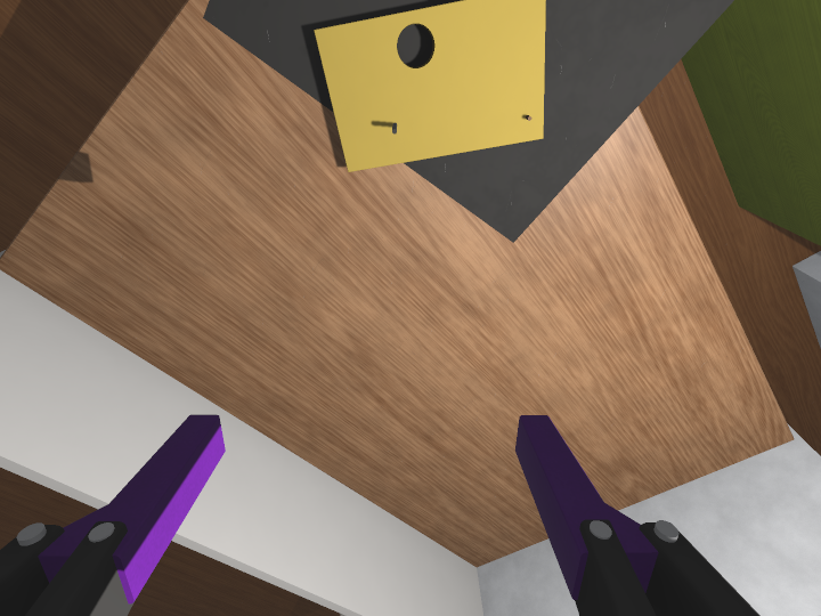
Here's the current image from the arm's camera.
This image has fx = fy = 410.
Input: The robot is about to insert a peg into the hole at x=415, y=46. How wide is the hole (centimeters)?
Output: 3.6 centimeters.
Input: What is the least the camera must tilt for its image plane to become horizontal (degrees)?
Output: 33 degrees.
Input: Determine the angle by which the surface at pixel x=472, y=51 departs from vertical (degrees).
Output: 90 degrees.
